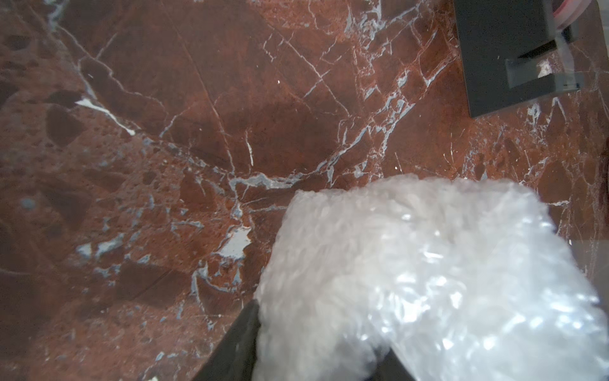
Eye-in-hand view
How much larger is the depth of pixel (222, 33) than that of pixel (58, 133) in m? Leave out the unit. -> 0.027
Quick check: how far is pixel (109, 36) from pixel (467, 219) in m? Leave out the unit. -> 0.180
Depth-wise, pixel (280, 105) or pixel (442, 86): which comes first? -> pixel (280, 105)
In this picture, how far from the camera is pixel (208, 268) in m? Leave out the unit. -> 0.124
